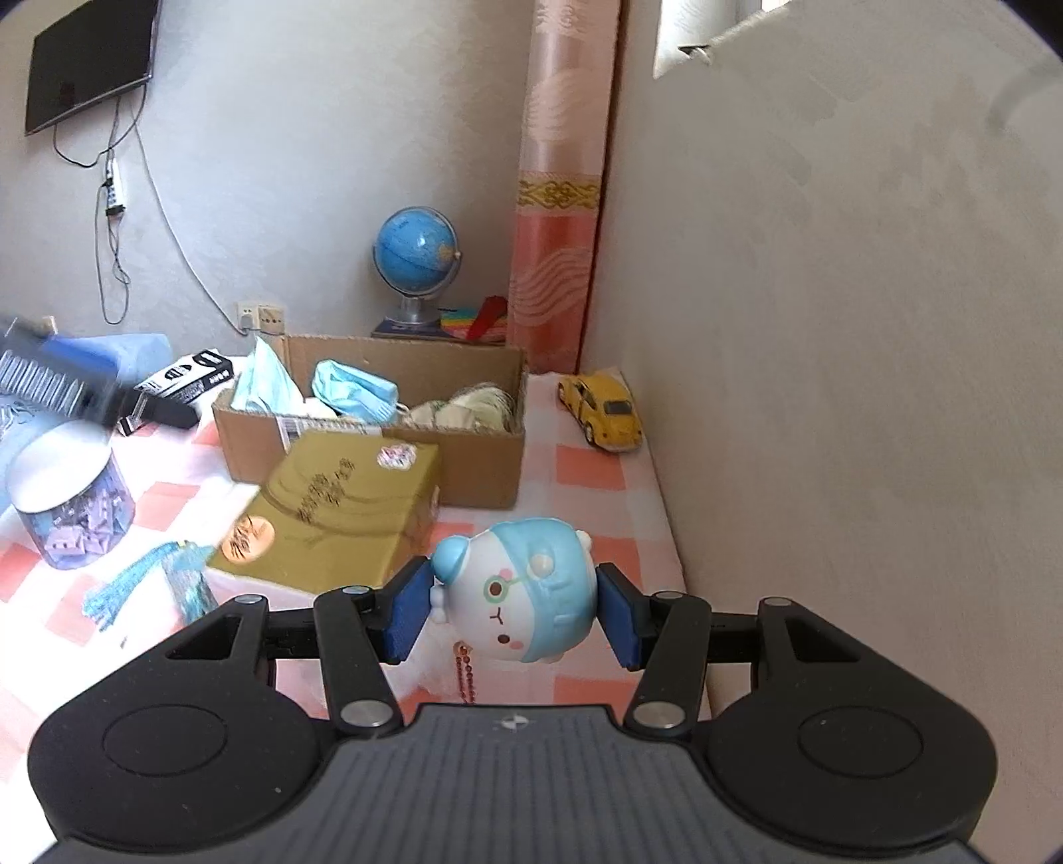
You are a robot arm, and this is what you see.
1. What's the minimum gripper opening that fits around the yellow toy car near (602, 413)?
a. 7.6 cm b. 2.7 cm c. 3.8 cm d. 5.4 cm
d
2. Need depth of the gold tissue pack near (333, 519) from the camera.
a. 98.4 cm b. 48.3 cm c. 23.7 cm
c
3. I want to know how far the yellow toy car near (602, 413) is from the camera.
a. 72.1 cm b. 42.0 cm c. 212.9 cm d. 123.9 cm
b
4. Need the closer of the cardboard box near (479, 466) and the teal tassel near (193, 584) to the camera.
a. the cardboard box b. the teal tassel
b
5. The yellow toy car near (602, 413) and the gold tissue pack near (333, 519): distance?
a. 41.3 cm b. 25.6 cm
b
